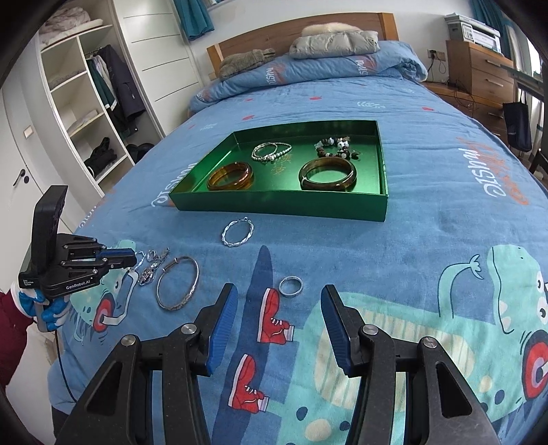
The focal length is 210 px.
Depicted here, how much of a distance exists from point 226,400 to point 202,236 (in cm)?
19.2

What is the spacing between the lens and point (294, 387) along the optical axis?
0.411 feet

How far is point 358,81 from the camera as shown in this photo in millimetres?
793

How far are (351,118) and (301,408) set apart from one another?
0.534 metres

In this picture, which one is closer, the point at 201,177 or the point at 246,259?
the point at 246,259

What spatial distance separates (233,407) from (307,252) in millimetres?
154

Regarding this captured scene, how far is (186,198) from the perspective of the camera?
281 mm

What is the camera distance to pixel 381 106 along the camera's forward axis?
469 millimetres

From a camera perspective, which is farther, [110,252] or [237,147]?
[237,147]

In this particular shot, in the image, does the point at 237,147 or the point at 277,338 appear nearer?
the point at 277,338

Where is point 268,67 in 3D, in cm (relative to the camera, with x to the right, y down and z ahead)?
(-6.8, -101.7, 100.4)

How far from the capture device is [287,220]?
0.763 feet

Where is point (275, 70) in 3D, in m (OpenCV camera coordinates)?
(-0.021, -0.981, 0.988)

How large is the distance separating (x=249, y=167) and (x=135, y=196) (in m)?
0.343

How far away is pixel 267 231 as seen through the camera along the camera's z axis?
0.229 m

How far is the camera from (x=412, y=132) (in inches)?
12.62

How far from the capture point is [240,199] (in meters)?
0.247
